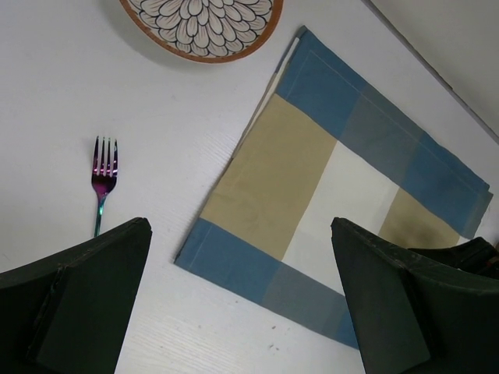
Measured from the fingertips, the fork at (104, 177) is 0.256 metres away.
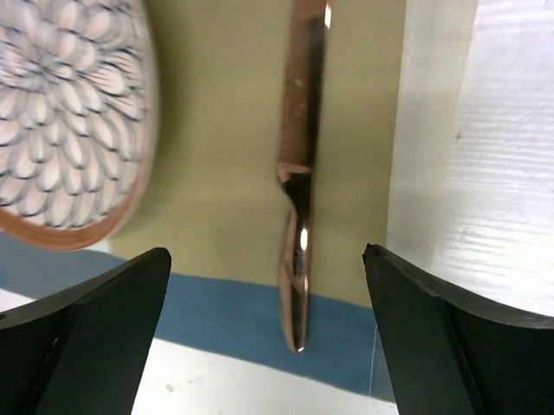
Measured from the fingertips, the copper-coloured knife at (310, 15) is 0.101 metres away.
